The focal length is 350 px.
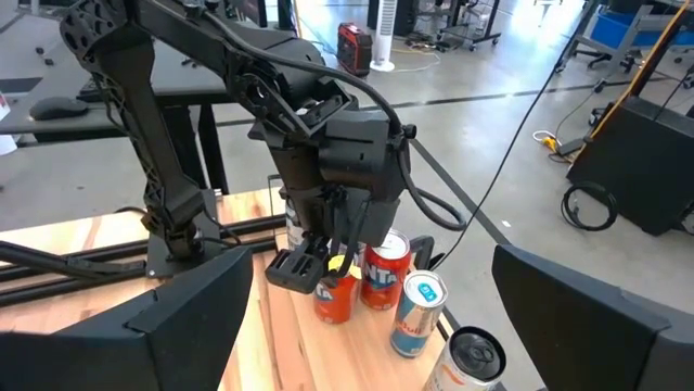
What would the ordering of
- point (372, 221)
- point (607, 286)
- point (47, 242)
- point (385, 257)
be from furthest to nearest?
point (47, 242), point (385, 257), point (372, 221), point (607, 286)

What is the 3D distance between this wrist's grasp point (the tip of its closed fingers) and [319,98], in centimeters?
22.8

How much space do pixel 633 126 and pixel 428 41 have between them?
299.3 cm

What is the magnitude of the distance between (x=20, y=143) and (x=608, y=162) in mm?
3721

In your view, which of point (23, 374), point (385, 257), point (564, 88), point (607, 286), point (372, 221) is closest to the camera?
point (23, 374)

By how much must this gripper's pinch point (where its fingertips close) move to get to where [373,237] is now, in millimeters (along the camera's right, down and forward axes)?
(20, 24, 260)

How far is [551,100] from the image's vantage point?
338.8 cm

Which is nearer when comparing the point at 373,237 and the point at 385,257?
the point at 373,237

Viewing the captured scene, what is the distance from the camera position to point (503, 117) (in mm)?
3058

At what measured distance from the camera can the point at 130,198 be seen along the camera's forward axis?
201.4 cm

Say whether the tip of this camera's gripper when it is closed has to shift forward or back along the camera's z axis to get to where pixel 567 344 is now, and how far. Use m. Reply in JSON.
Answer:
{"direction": "back", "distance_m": 0.033}

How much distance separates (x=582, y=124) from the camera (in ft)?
9.990

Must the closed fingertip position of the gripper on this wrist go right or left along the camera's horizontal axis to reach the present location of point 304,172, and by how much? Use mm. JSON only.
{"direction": "left", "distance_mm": 47}

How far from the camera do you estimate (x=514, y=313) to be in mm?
95

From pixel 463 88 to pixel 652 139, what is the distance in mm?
1842

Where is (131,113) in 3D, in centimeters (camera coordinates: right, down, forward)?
(-26.4, -10.3, 43.4)

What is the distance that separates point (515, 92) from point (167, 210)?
12.140 ft

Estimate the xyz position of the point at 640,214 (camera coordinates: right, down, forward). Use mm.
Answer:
(1743, 104, 2047)

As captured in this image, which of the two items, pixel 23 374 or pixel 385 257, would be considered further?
pixel 385 257

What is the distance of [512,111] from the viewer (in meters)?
3.160

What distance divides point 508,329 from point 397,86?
253.4 cm

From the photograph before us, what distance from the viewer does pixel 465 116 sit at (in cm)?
301.7

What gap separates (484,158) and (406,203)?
2.793ft

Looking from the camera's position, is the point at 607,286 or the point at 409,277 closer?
the point at 607,286

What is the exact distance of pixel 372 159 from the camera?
0.283 meters

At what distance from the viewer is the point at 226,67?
29.7cm

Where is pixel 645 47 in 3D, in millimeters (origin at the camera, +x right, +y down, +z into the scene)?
(2964, -1465, 3421)
